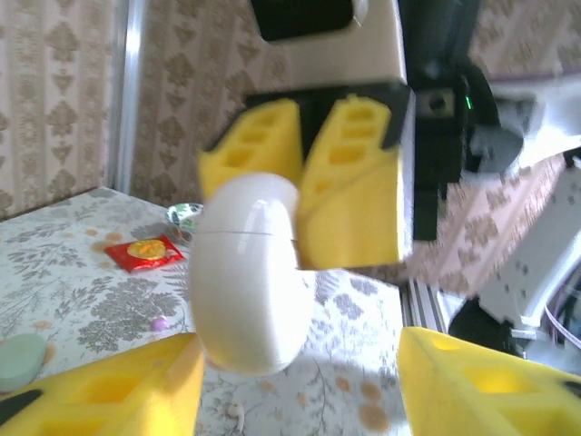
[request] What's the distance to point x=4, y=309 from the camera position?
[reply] 43.3 centimeters
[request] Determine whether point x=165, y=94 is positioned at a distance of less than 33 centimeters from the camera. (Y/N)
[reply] N
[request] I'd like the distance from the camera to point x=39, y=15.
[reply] 56.2 centimeters
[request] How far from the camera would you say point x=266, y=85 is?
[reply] 72.3 centimeters
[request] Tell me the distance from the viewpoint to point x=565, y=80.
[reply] 27.9 centimeters
